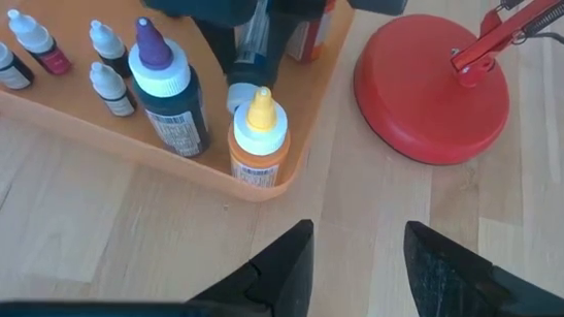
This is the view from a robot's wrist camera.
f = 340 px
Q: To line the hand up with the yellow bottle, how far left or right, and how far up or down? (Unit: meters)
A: Left: 0.045 m, then up: 0.018 m.
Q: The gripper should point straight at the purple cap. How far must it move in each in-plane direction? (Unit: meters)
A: Left: 0.093 m, then up: 0.057 m.
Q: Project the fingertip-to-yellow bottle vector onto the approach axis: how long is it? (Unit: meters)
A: 0.071 m.
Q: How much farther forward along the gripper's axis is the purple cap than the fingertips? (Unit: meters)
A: 0.077 m.
